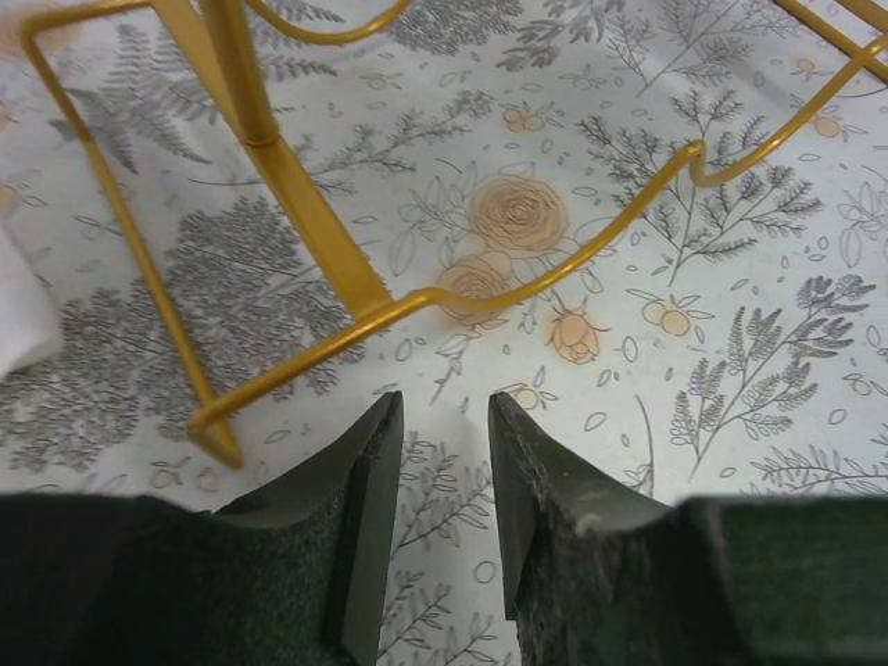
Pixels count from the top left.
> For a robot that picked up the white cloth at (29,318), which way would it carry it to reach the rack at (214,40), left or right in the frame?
Right.
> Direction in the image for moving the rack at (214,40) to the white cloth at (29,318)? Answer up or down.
Down.
